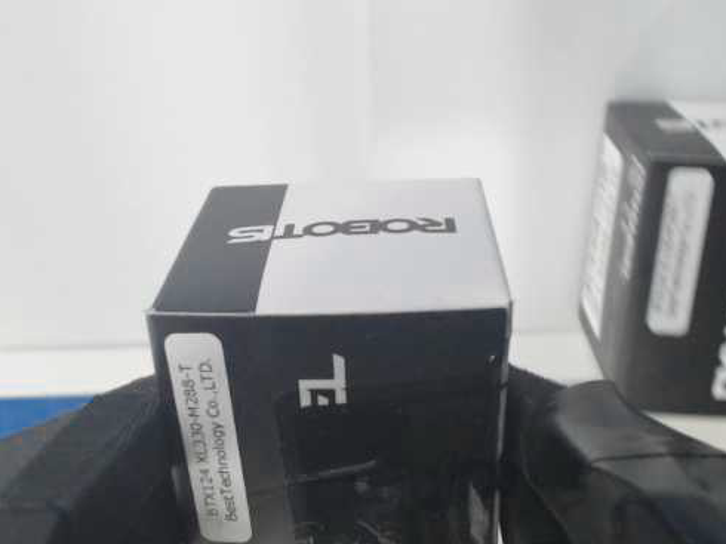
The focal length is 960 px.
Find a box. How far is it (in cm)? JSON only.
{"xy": [680, 297], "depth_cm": 20.4}
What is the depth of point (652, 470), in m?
0.101
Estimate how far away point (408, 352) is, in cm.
12.4
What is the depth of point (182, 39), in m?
0.239
